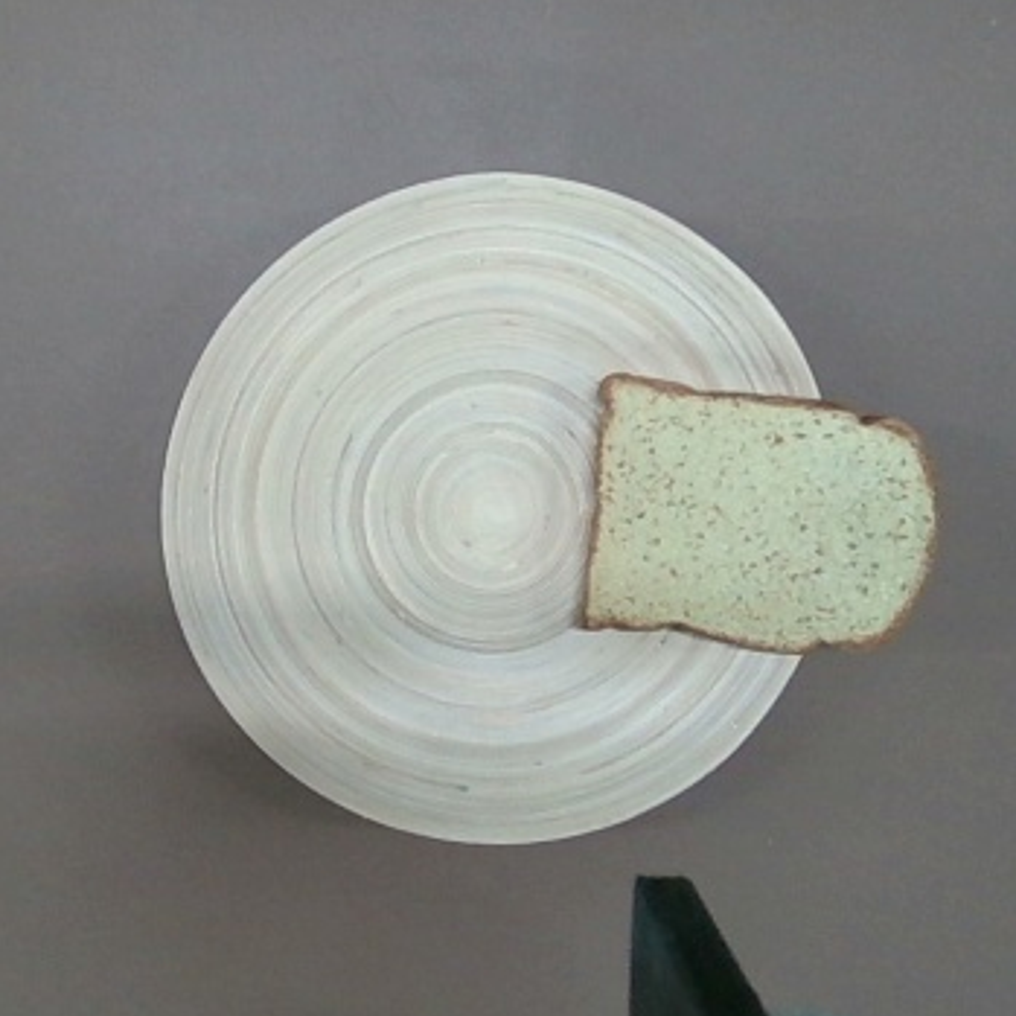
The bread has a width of 13.7 cm.
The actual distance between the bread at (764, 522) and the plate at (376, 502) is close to 17.1 cm.
